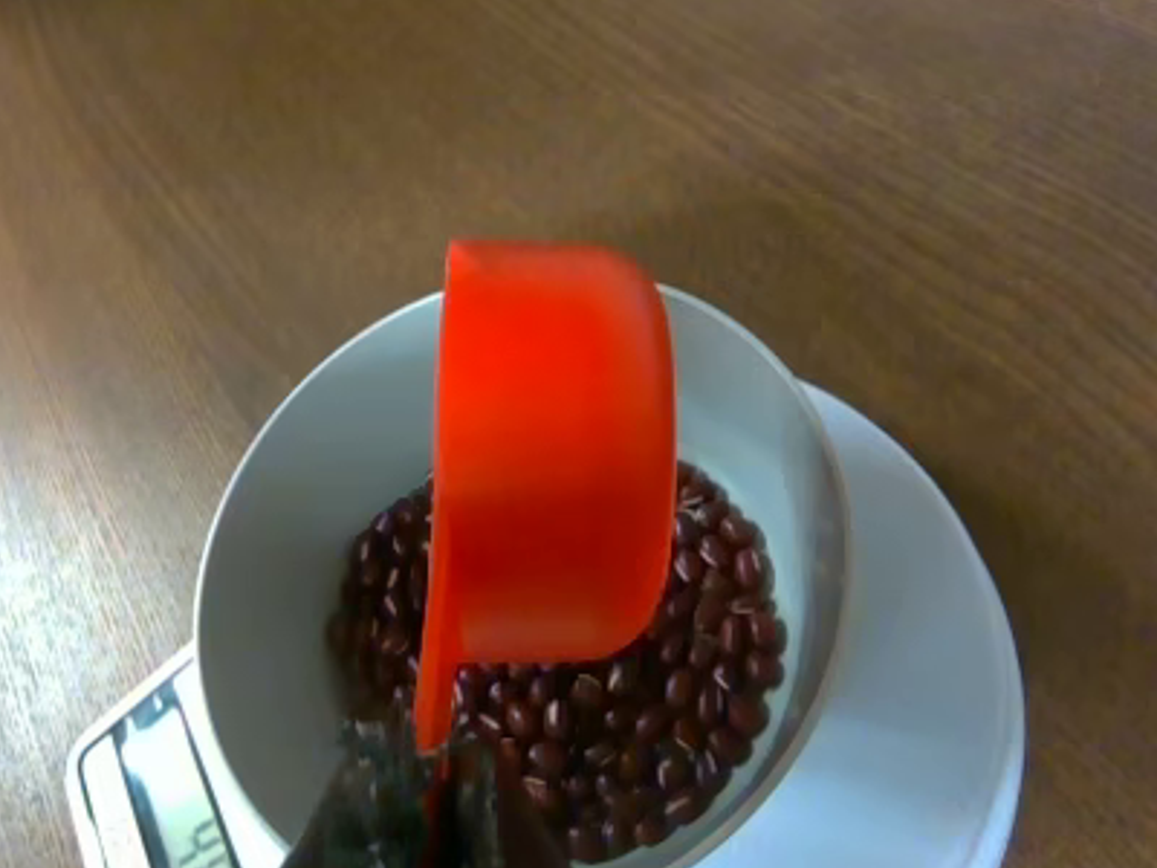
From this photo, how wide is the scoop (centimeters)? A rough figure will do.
roughly 3 centimetres
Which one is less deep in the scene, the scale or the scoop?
the scoop
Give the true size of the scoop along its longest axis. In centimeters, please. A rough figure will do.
roughly 5 centimetres
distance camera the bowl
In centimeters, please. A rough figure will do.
roughly 21 centimetres
